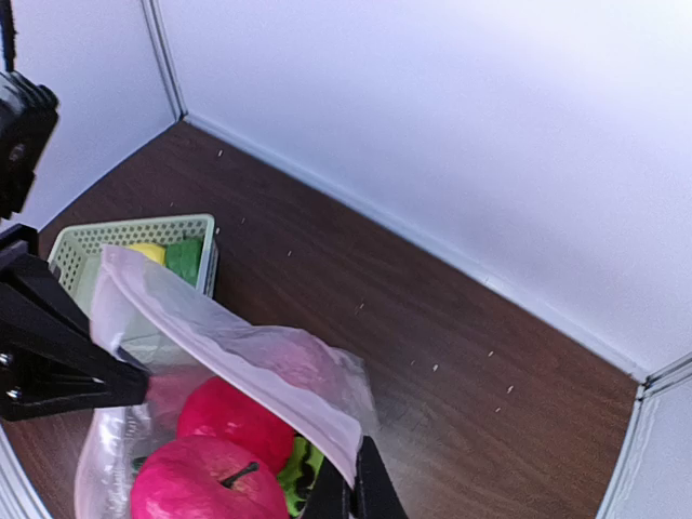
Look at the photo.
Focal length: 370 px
In this photo, of pixel (500, 253) and pixel (114, 131), the more distant one is pixel (114, 131).
In this photo, of pixel (303, 411) and pixel (396, 27), the more distant one is pixel (396, 27).
In this photo, of pixel (398, 224) and pixel (508, 503), the more distant one is pixel (398, 224).
Relative to the camera, pixel (551, 390) sits at a depth of 17in.
The segment joining pixel (508, 503) and pixel (551, 390) has a length of 7in.
In the real scene, pixel (303, 411) and pixel (500, 253) are separated by 20in, point to point.
The estimated distance from pixel (114, 131) to pixel (396, 27) is 27in.
